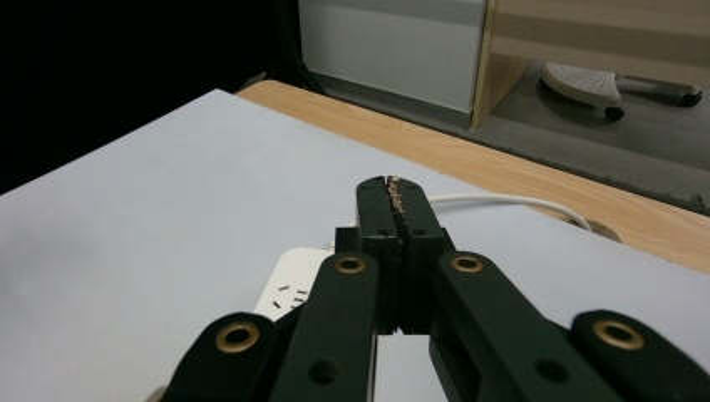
In this photo, does the spot at column 267, row 203 lie less than 10 in from the point the shot was taken from?

Nope.

Which is the more faraway one, the spot at column 545, row 42 or the spot at column 126, row 327?

The spot at column 545, row 42.

Estimate how far from the lens the spot at column 632, row 272 is.

10.9 in.

Estimate the camera's range to the spot at column 580, row 61.

45.0 in.

How far away does the spot at column 158, row 133 sit from the point where this was shot?

20.4 in.

how far is the spot at column 126, row 327 from the spot at column 545, row 42 in real life

52.8 in.

What depth would a depth sensor at the camera report for the spot at column 118, row 330?

11.0 in.

